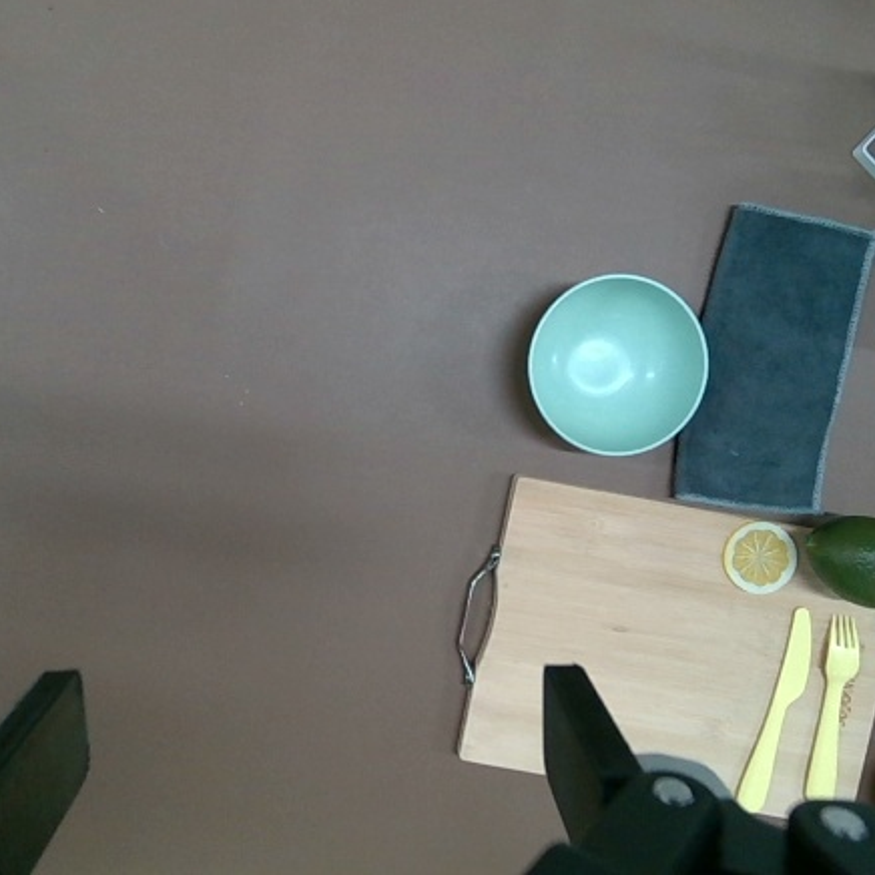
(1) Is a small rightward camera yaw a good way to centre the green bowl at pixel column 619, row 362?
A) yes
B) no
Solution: A)
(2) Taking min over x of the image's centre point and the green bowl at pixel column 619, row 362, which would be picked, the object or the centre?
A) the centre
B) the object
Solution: A)
